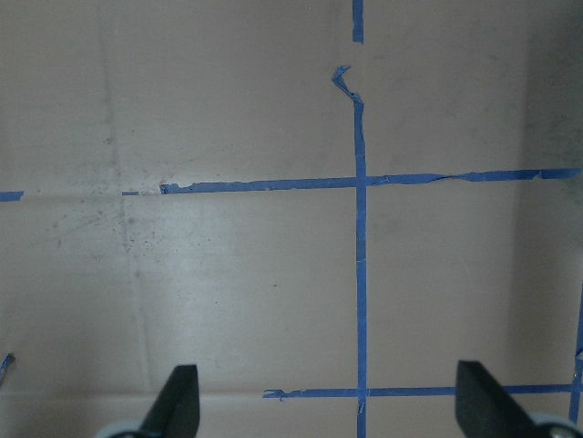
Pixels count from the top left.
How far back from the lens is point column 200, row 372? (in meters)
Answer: It's 0.483 meters away.
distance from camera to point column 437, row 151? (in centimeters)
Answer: Its depth is about 42.5 centimeters.
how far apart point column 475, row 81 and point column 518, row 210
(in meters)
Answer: Around 0.138 meters, point to point.
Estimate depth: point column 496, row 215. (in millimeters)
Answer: Close to 436 millimeters.
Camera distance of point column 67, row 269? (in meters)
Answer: 0.464 meters or so.
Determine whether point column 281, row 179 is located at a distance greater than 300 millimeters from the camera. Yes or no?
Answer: yes
